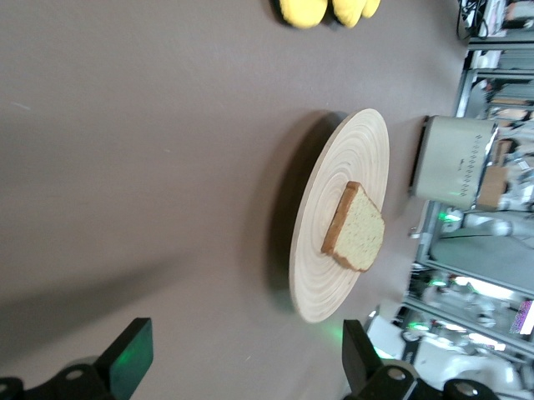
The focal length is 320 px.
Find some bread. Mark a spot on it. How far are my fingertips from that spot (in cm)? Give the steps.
Where the fingertips would meet: pixel (249, 325), depth ≈ 16.4 cm
Bread: pixel (355, 235), depth ≈ 48.4 cm
Forward = object depth − fingertip depth = 48.4 − 16.4 = 32.0 cm
Right of the fingertips ≈ 13.8 cm
Down from the fingertips ≈ -1.5 cm
Total distance = √(forward² + right² + down²) = √(32.0² + 13.8² + (-1.5)²) = 34.9 cm
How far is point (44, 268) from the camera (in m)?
0.170
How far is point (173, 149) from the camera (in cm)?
22.2
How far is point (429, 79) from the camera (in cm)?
85.2
